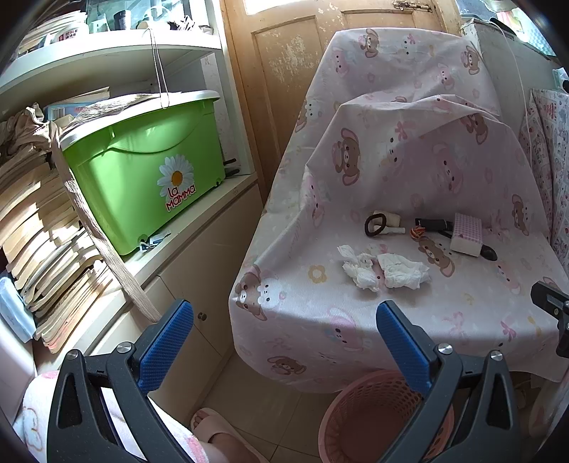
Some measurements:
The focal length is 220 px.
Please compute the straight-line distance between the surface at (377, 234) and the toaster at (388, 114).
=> Not found.
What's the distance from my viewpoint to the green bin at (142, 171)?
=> 34.6 cm.
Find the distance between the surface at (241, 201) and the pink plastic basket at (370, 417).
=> 67.9 cm.
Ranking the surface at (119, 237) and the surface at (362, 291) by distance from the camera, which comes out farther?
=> The surface at (119, 237).
